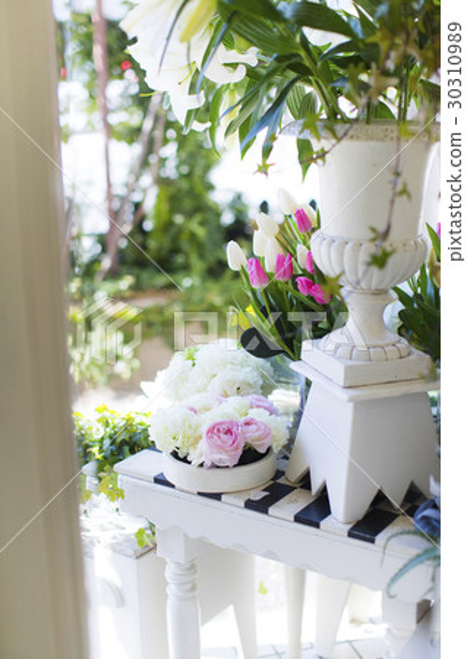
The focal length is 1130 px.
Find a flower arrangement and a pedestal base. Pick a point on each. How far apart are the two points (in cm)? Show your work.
Flower arrangement: at (286, 281), depth ≈ 228.0 cm
Pedestal base: at (365, 442), depth ≈ 207.4 cm
Difference across the image ≈ 33.2 cm
Depth difference = 228.0 − 207.4 = 20.6 cm
Distance = √(difference across the image² + depth difference²) = √(33.2² + 20.6²) = 39.1 cm
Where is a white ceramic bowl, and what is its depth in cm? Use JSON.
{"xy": [218, 475], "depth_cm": 221.1}
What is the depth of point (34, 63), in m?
1.990
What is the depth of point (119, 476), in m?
2.365
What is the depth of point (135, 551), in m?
2.501
